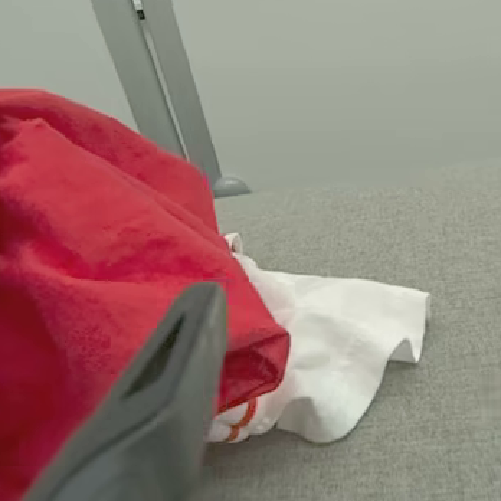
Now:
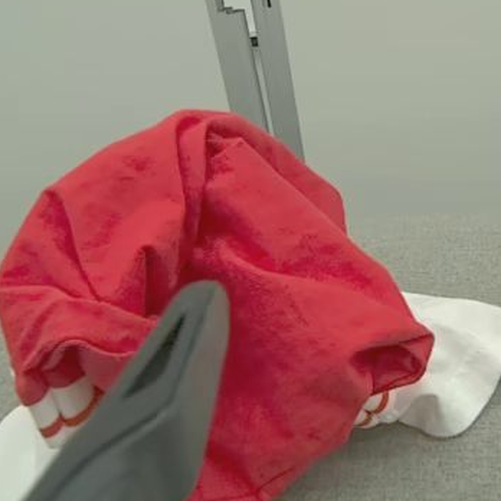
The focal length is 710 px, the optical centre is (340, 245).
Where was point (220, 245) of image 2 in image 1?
[24, 251]
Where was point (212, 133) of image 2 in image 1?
[4, 115]
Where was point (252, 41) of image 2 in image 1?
[138, 11]
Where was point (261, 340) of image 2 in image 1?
[78, 361]
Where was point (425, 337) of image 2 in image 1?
[279, 336]
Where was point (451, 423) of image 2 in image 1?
[332, 427]
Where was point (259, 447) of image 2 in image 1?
hidden
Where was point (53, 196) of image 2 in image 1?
out of view
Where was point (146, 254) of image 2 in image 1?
out of view
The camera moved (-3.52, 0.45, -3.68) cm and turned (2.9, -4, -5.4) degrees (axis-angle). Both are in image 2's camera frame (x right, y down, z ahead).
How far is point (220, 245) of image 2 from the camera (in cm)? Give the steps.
Match in image 1: (24, 251)
Lens distortion: small
With the camera's turn undone = (24, 251) rotated by (-2.9, 4, 5.4) degrees = (81, 260)
Parallax in x = 81 - 220 = -139 px
Pixels from centre = 81 - 340 = -259 px
Depth = (focal length * move right - pixels from centre * move ahead) / parallax = (710 * (-3.52) - (-259) * (-3.68)) / (-139) = (-2499.2 - 953.12) / (-139) = -3452.32 / (-139) = 24.8 cm
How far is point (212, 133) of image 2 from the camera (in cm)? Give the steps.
Match in image 1: (4, 115)
Lens distortion: small
With the camera's turn undone = (4, 115) rotated by (-2.9, 4, 5.4) degrees = (77, 128)
Parallax in x = 77 - 212 = -135 px
Pixels from centre = 77 - 340 = -263 px
Depth = (focal length * move right - pixels from centre * move ahead) / parallax = (710 * (-3.52) - (-263) * (-3.68)) / (-135) = (-2499.2 - 967.84) / (-135) = -3467.04 / (-135) = 25.7 cm
